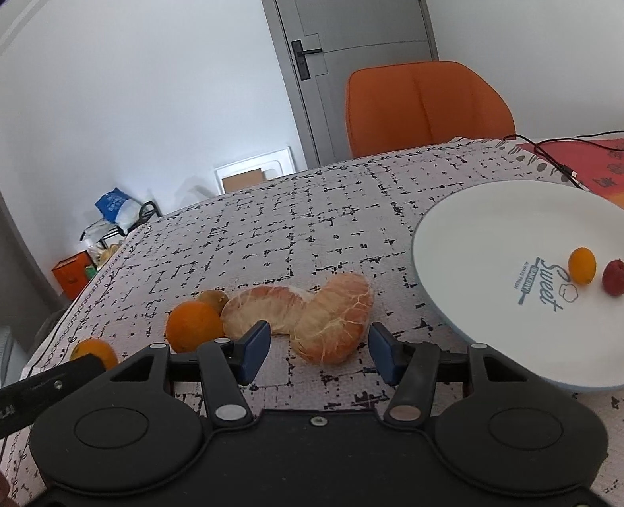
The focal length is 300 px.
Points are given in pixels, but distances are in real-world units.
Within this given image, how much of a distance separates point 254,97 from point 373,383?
1.628 m

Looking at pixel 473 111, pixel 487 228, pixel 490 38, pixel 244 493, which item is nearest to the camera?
pixel 244 493

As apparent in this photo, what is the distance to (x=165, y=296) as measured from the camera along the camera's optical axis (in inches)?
10.37

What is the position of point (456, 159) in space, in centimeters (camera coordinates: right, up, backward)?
(20.0, 13.2, -36.3)

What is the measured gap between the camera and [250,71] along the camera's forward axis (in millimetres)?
1361

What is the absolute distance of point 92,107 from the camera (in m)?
1.332

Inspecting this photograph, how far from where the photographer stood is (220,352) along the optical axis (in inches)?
3.45

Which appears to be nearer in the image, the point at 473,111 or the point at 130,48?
the point at 473,111

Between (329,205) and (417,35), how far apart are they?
157.6 cm

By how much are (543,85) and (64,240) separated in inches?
120.46

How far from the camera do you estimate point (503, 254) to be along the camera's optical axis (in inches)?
7.46

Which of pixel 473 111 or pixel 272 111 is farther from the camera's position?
pixel 272 111

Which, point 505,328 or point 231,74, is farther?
point 231,74

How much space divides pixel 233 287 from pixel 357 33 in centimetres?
160.0

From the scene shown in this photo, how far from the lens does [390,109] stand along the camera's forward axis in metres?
0.636

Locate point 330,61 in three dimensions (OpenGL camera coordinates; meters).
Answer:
(0.090, 1.022, -1.340)

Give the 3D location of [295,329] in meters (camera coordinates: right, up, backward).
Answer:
(-0.010, -0.043, -0.163)

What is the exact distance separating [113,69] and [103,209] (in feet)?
2.890

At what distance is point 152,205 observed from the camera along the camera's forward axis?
1.691 meters

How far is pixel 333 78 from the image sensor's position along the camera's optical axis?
1.395 metres

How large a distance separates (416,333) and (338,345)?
50 mm

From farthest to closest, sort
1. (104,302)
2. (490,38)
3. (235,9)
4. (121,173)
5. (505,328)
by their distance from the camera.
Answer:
(121,173) → (235,9) → (490,38) → (104,302) → (505,328)

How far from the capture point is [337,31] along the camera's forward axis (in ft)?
4.084
